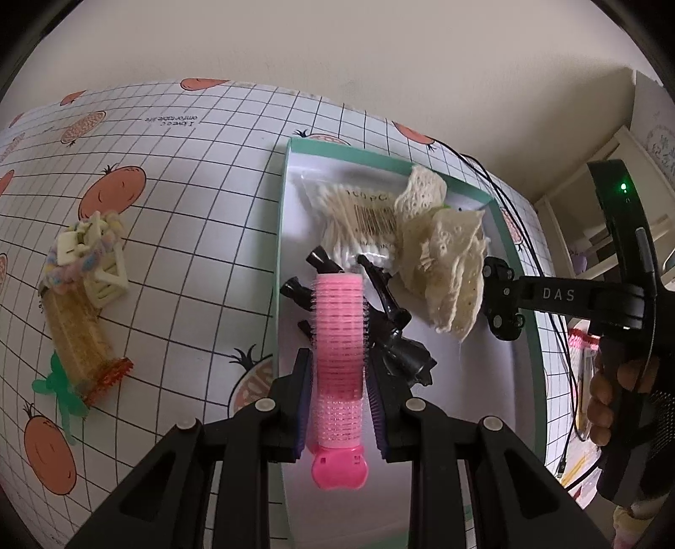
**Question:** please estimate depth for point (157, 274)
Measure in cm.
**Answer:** 14.0 centimeters.

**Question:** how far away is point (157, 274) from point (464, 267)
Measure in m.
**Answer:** 0.181 meters.

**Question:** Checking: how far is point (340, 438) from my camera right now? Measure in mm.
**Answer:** 102 millimeters.

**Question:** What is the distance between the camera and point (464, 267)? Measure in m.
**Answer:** 0.119 meters.

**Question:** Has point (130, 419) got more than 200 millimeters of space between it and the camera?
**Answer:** No.

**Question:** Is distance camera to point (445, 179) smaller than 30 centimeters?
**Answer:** Yes.

